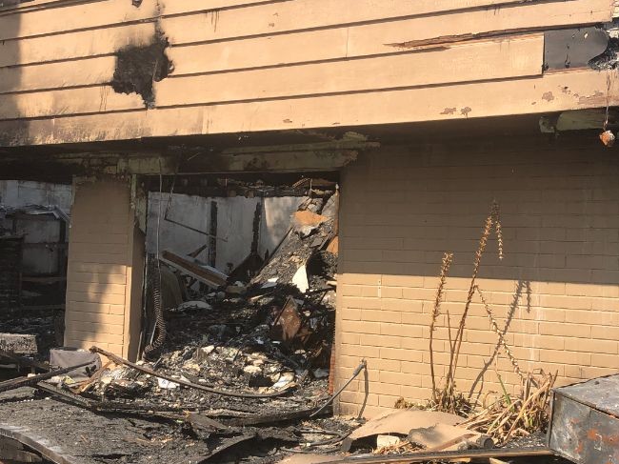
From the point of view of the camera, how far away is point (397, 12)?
645 cm

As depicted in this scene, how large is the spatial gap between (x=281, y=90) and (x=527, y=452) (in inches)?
155

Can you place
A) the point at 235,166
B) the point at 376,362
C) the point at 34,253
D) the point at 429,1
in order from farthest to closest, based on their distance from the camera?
the point at 34,253 → the point at 235,166 → the point at 376,362 → the point at 429,1

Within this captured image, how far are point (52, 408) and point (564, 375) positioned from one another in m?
4.93

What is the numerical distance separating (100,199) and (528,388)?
5931 millimetres

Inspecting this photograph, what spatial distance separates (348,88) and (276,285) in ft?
20.8

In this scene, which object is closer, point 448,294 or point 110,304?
point 448,294

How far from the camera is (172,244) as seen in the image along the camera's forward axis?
17.2 m

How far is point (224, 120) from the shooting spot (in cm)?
755

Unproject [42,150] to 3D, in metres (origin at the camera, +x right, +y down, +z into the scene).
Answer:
(-3.28, -1.03, 9.74)

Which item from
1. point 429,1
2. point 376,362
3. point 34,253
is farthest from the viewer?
point 34,253

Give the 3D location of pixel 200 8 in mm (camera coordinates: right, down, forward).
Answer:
(-1097, -2284, 7713)

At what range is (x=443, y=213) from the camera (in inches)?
284

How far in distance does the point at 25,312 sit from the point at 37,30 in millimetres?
7426

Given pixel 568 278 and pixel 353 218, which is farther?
pixel 353 218

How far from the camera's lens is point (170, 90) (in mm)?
7917

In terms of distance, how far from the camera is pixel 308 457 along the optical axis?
21.6 ft

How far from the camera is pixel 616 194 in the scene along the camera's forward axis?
620 centimetres

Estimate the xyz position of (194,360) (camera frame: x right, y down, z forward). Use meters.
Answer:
(-1.38, 1.56, 9.47)

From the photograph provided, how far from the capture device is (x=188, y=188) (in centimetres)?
1397

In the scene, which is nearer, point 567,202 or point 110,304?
point 567,202

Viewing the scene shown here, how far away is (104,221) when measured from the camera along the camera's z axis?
32.1 feet

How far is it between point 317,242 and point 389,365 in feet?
19.3
